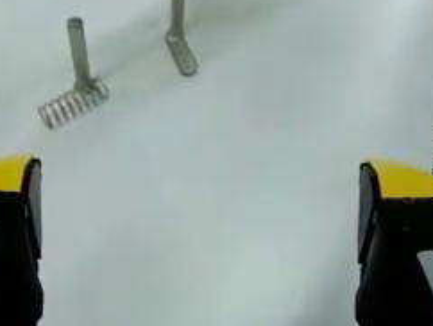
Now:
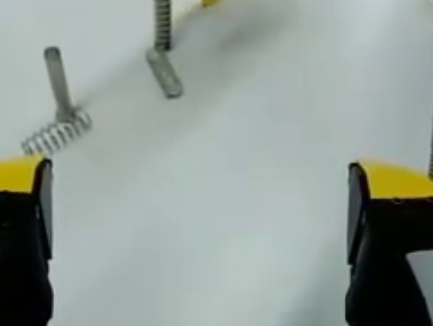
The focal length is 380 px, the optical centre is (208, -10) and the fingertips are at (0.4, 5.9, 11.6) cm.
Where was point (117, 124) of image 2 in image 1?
[132, 99]
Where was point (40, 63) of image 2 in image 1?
[61, 34]
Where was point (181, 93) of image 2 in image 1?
[195, 71]
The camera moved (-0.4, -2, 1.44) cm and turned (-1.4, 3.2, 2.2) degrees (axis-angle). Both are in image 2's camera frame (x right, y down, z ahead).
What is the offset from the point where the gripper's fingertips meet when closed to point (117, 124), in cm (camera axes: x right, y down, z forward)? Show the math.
Match in image 1: (132, 99)
Lens distortion: too large to triangulate
Estimated depth ≈ 25.0 cm
Right of the camera ≈ -6.4 cm
Down from the camera ≈ 9.4 cm
Offset = (right, down, depth) - fingertips = (-6.4, 9.4, 25.0) - (0.4, 5.9, 11.6) = (-6.8, 3.5, 13.4) cm
Would the fingertips close on that exact spot? no
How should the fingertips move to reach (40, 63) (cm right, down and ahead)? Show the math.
Match in image 1: (61, 34)
Lens distortion: too large to triangulate
Estimated depth ≈ 30.4 cm
Right of the camera ≈ -14.7 cm
Down from the camera ≈ 6.4 cm
Offset = (right, down, depth) - fingertips = (-14.7, 6.4, 30.4) - (0.4, 5.9, 11.6) = (-15.1, 0.5, 18.8) cm
Would the fingertips close on that exact spot? no
